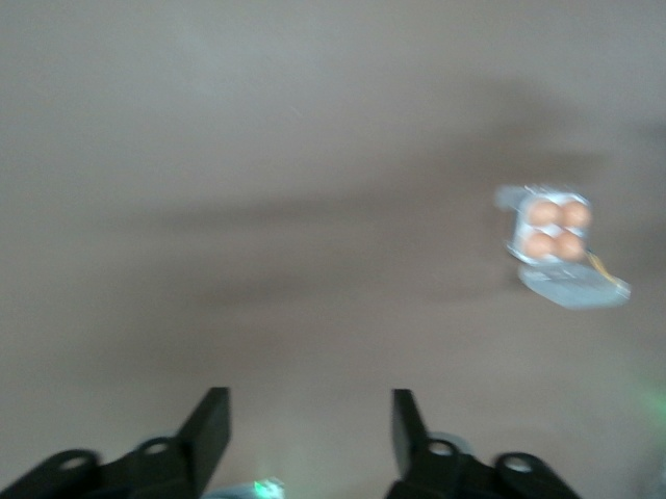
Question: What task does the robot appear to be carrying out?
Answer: Possibly reaching for an egg carton

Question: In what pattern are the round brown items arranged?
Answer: A two-by-two grid

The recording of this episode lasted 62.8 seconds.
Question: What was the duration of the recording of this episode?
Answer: The recording lasted 62.8 seconds.

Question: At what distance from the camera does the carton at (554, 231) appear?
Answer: 571 mm

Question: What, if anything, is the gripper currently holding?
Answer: Nothing

